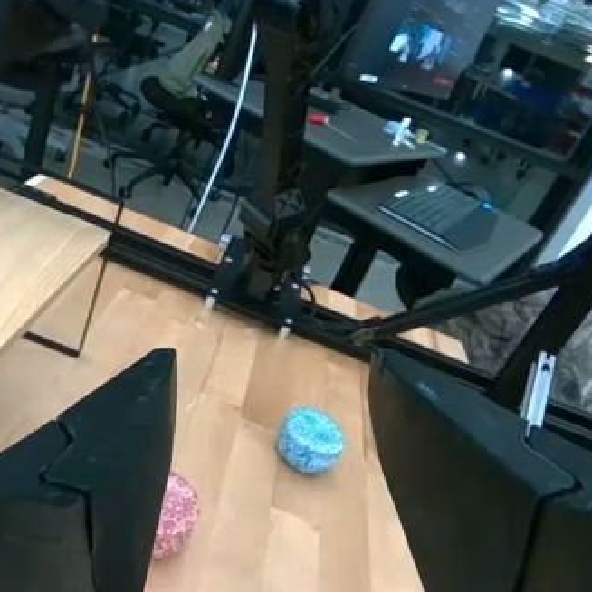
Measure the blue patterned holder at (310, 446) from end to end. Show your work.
Actual size ≈ 6.3 cm
Edge pixels: (286, 417), (333, 465)
Size in the image = √((333 - 286)² + (465 - 417)²) = 67 px
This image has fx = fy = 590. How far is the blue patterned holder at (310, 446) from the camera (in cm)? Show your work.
Distance = focal length × actual size / size in the image = 590 × 6.3 / 67 = 55.5 cm
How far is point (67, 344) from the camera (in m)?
0.619
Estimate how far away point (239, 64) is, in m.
1.336
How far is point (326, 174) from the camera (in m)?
1.198
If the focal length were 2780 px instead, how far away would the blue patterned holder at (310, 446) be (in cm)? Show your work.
Distance = focal length × actual size / size in the image = 2780 × 6.3 / 67 = 261.4 cm
